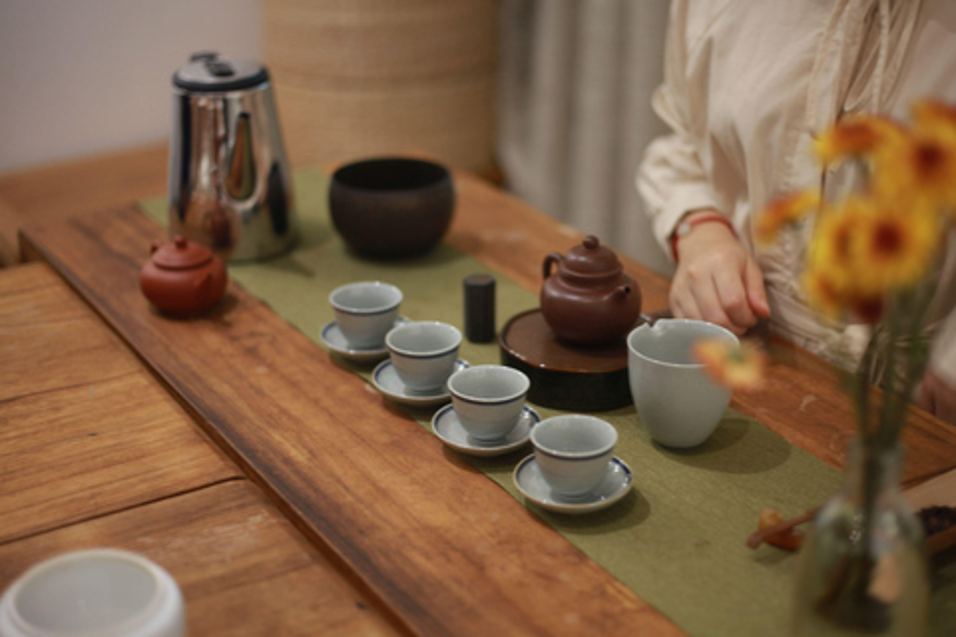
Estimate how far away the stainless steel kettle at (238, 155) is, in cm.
152.5
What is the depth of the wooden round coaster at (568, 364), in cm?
112.9
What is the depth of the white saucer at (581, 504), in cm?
96.5
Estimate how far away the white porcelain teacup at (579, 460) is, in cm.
94.0
